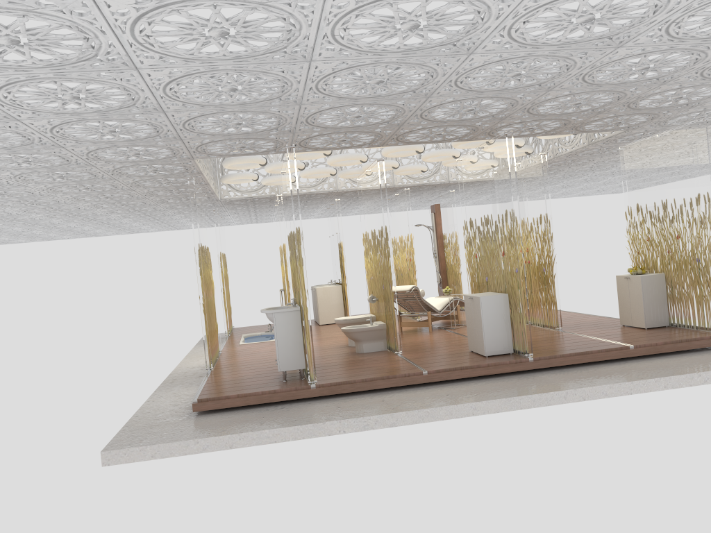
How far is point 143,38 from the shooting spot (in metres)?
3.82

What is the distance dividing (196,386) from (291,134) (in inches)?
140

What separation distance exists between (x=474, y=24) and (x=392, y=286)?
4.56 metres

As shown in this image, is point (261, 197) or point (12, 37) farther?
point (261, 197)

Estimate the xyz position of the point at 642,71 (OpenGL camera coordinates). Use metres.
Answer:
(2.66, 1.81, -5.70)

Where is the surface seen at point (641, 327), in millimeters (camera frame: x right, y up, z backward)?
(3898, -829, -8400)

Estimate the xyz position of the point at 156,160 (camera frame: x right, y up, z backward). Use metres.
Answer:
(-2.52, 1.34, -7.80)

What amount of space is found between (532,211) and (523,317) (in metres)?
2.85

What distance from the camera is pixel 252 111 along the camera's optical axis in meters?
5.82

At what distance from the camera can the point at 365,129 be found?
7.10 meters

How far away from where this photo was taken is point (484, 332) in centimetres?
733

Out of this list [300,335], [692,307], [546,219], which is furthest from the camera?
[546,219]

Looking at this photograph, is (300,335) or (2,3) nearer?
(2,3)

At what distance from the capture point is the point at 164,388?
8180 millimetres

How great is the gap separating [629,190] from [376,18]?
21.2 ft

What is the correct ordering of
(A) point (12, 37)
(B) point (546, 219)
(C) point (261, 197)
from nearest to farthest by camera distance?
(A) point (12, 37)
(B) point (546, 219)
(C) point (261, 197)

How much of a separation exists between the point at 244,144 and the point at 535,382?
4.26 metres

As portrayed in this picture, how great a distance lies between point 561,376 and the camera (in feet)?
21.9

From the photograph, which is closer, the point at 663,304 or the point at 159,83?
the point at 159,83

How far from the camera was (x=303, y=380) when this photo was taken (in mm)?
6955

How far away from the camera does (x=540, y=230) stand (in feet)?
30.1

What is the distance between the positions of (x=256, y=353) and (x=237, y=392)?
294cm

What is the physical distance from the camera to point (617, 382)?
6.18m
